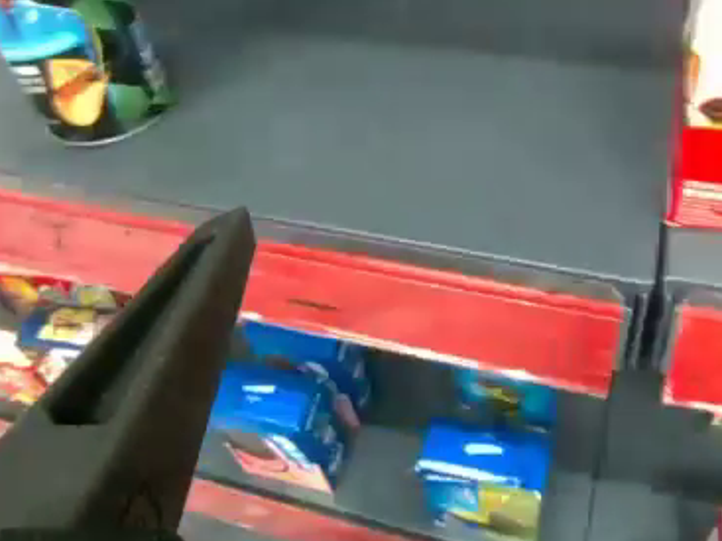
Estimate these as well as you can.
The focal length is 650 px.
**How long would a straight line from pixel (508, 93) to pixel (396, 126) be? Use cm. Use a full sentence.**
Taking depth into account, pixel (508, 93) and pixel (396, 126) are 5.8 centimeters apart.

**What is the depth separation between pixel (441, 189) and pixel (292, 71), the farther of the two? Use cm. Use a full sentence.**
The distance from the camera to pixel (292, 71) minus the distance to pixel (441, 189) comes out to 7.8 centimeters.

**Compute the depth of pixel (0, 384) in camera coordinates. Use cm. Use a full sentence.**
The range from the camera to pixel (0, 384) is 71.2 centimeters.

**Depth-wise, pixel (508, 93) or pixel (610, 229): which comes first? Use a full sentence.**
Looking at pixel (508, 93) and pixel (610, 229), what sits nearer the lens is pixel (610, 229).

